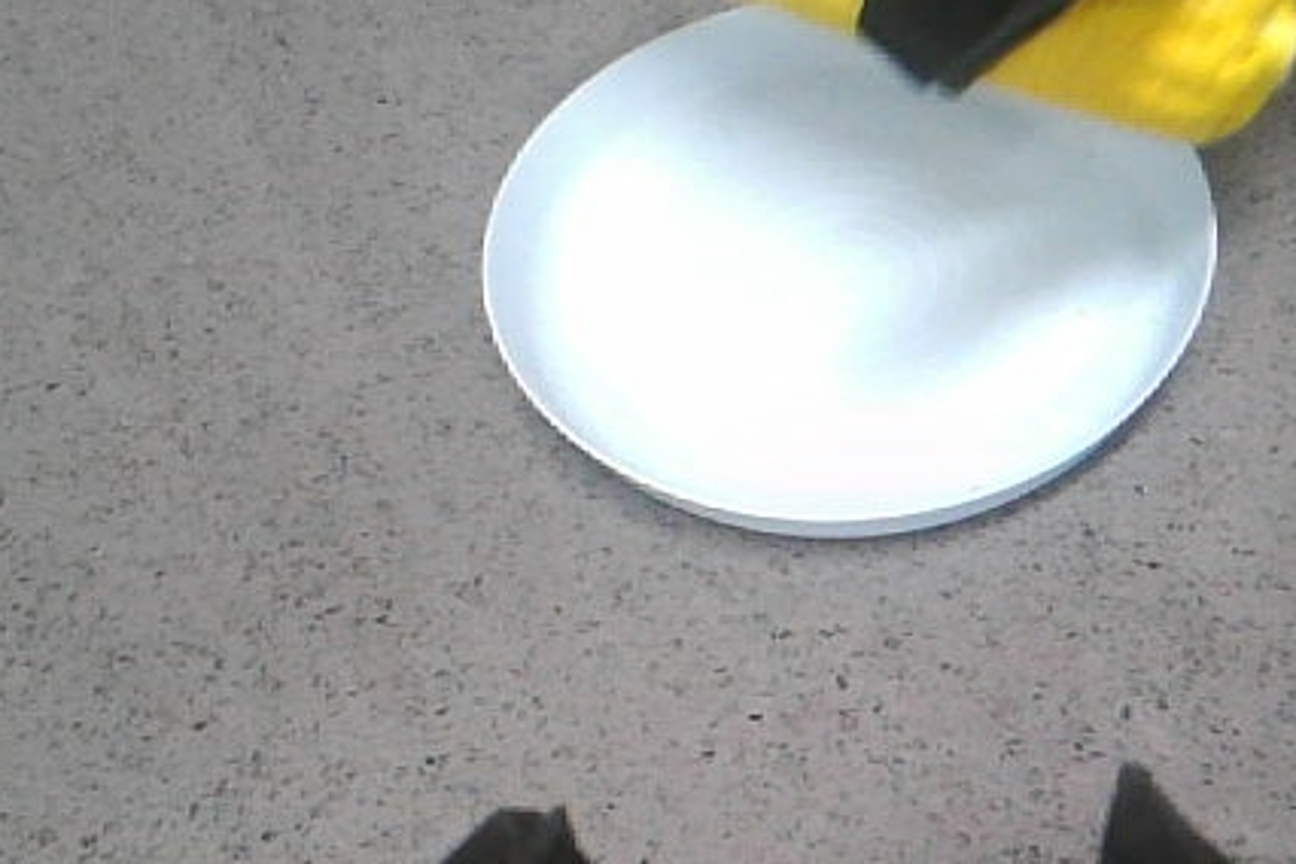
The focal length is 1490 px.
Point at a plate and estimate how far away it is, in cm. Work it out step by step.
Location: (822, 296)
Opposite edges: (503, 186), (1148, 396)
Apparent size = √((1148 − 503)² + (396 − 186)²) = 678 px
Real size ≈ 17.5 cm
Distance = focal length × real size ÷ apparent size = 1490 × 17.5 ÷ 678 = 38.5 cm
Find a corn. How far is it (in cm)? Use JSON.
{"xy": [1175, 50], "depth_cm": 31.1}
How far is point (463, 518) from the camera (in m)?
0.357
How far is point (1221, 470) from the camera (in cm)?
35.0
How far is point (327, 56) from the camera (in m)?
0.455
